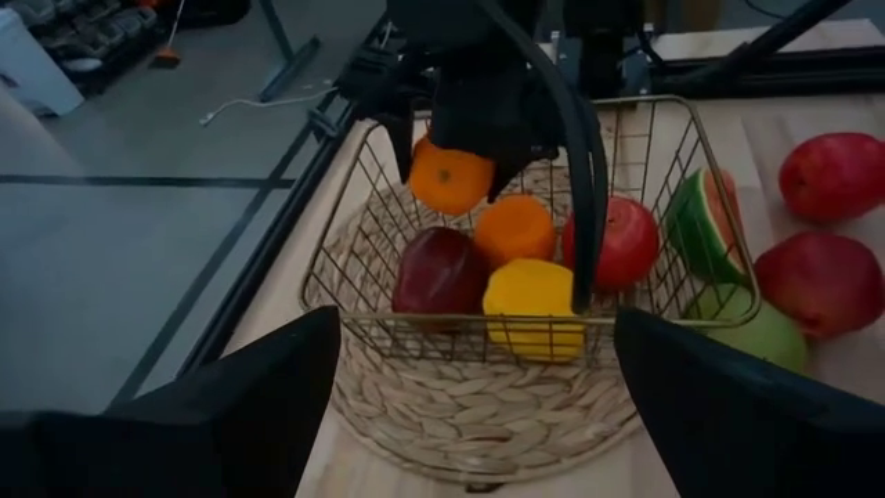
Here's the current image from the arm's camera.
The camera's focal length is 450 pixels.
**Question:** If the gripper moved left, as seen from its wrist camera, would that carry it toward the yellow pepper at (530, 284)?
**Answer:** no

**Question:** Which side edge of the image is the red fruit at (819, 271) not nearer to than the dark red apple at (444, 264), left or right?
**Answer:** left

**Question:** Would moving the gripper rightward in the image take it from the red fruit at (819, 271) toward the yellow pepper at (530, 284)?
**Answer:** no

